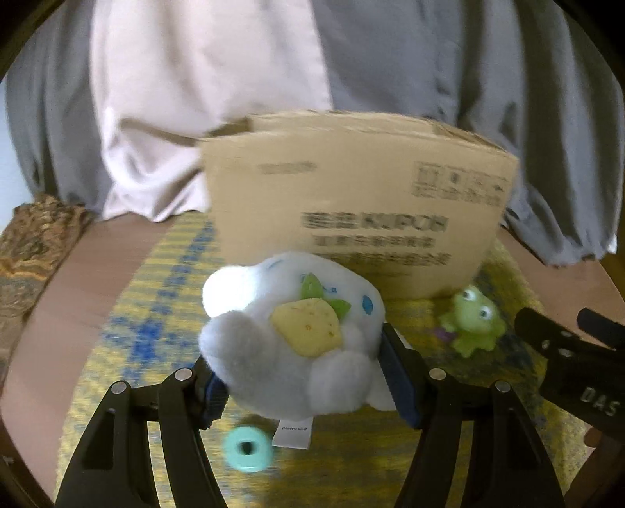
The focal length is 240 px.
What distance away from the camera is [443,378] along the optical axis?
6.8 centimetres

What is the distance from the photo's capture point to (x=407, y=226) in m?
0.160

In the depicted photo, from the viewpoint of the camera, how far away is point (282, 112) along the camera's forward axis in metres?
0.234

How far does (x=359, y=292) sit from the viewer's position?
0.112 m

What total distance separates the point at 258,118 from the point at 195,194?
0.204 meters

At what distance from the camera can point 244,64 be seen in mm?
264

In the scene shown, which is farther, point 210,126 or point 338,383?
point 210,126

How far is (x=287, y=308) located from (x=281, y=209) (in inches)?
3.30

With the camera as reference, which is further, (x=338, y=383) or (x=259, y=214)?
(x=259, y=214)

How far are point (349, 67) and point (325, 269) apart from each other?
0.386 m

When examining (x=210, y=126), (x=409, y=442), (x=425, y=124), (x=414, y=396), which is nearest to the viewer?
(x=414, y=396)

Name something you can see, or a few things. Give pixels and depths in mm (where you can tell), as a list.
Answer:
- patterned rug [35, 242]
- pale cloth [188, 78]: 263 mm

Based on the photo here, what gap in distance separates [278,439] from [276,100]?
1.379 ft

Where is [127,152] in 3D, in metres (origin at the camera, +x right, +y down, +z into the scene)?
(-0.308, -0.190, 0.285)

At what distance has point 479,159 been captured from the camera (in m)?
0.120

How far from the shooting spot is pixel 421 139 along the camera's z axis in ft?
0.386

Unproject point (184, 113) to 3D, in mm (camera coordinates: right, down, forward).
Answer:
(-195, -237, 281)

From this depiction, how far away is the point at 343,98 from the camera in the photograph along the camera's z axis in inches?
13.97
